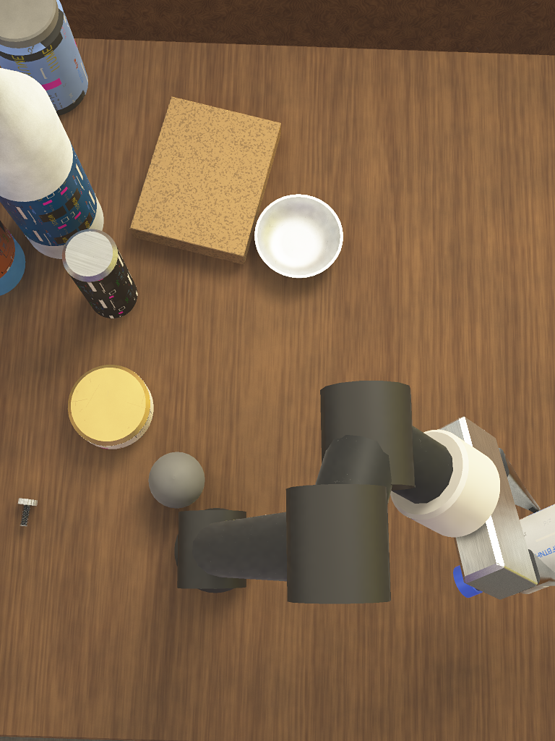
### Ignore everything else; how wide is the can at (100,273)? Round it.
Side to side, the width of the can at (100,273) is about 5 centimeters.

### In the real world, how wide is the box? Round it.
The estimated width of the box is 13 centimeters.

### Find the true width of the bowl. Round it.
The width across the bowl works out to 10 centimeters.

### Quick one: depth of the bowl? Round it.
The bowl sits 95 centimeters from the camera.

### closer one? the can at (100,273) / the box
In this photo, of the can at (100,273) and the box, the one closer to the camera is the can.

